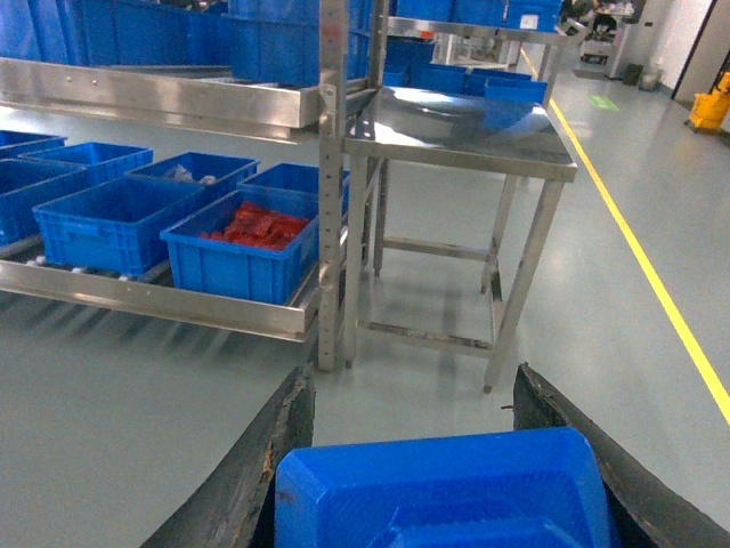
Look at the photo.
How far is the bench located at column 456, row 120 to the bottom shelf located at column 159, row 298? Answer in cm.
96.8 cm

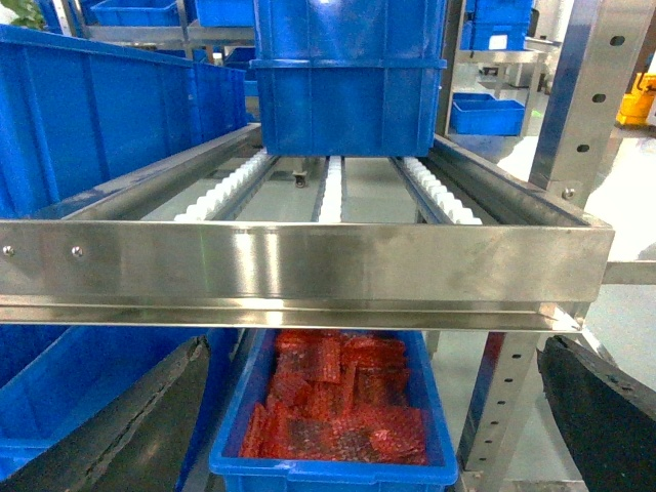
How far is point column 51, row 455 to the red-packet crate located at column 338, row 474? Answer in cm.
56.1 cm

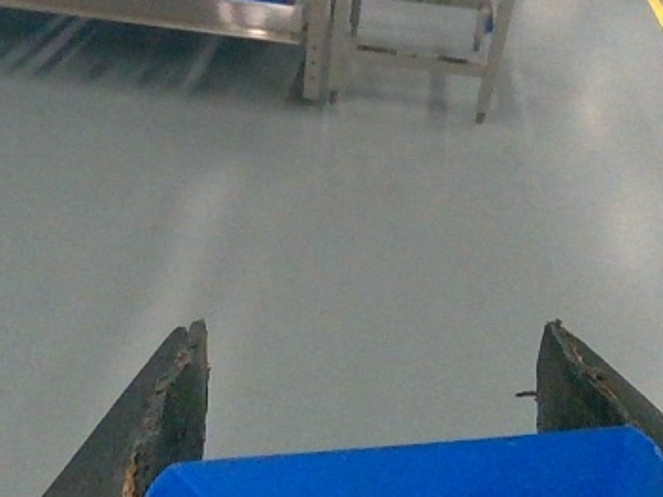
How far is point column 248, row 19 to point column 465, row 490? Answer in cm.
212.8 cm

